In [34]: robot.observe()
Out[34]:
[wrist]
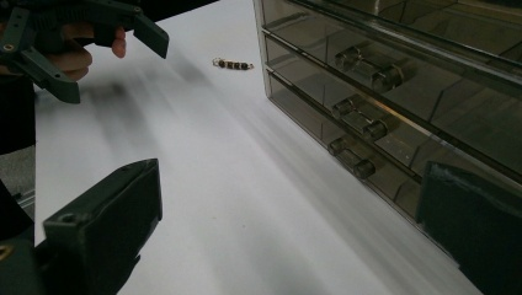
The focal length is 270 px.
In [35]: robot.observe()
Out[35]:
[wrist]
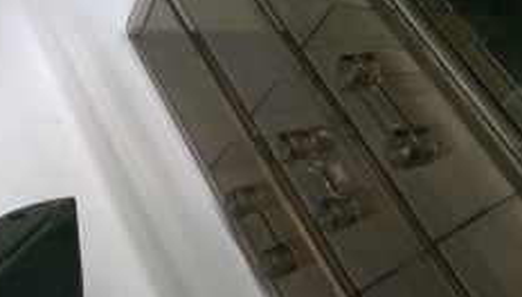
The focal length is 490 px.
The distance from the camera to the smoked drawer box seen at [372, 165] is 14 centimeters.
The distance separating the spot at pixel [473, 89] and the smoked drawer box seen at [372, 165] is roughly 3 centimeters.
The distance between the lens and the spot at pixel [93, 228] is 16 centimeters.
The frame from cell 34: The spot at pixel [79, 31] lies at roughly 27 centimeters from the camera.
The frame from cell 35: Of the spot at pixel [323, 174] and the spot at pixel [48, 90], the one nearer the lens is the spot at pixel [323, 174].
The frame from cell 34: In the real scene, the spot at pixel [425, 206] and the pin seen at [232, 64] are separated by 27 centimeters, point to point.
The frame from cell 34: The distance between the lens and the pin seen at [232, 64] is 31 centimeters.
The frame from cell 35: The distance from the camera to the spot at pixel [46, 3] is 22 centimeters.
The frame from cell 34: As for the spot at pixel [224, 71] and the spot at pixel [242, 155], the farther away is the spot at pixel [224, 71].
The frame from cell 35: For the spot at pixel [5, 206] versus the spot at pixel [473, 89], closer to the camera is the spot at pixel [473, 89].
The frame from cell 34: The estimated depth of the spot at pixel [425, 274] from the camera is 14 centimeters.
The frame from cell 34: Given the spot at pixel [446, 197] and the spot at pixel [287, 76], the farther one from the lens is the spot at pixel [287, 76].
